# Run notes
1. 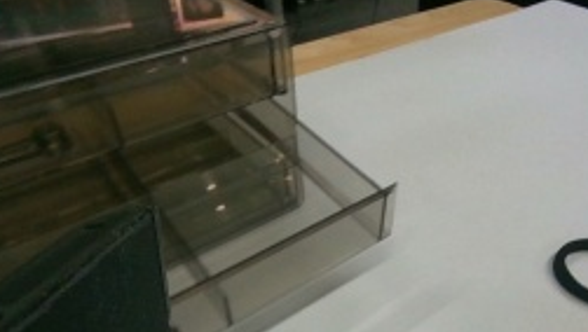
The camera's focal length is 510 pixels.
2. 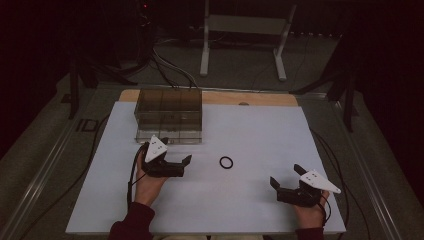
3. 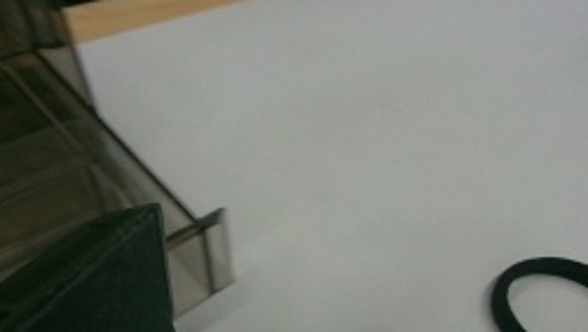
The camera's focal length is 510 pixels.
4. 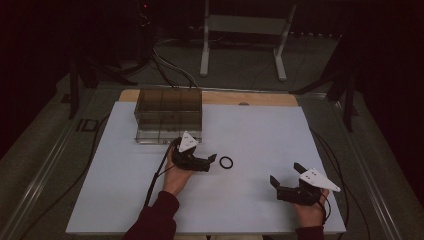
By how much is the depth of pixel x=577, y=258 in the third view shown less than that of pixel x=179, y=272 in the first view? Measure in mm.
74 millimetres
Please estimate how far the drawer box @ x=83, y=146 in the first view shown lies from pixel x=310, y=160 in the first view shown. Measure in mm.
93 millimetres
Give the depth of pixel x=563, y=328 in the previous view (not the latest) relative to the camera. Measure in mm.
160 millimetres
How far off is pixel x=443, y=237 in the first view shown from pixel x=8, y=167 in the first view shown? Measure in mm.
195 millimetres
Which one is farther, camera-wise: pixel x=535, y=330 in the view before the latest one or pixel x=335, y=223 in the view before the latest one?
pixel x=335, y=223 in the view before the latest one
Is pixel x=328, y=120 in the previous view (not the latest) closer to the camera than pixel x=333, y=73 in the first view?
yep
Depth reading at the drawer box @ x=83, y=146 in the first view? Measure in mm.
207 millimetres
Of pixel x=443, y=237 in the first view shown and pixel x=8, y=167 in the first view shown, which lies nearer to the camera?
pixel x=8, y=167 in the first view shown
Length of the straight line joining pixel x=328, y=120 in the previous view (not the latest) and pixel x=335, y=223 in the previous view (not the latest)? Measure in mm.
70 millimetres
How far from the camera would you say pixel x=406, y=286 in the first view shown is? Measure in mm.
238 millimetres
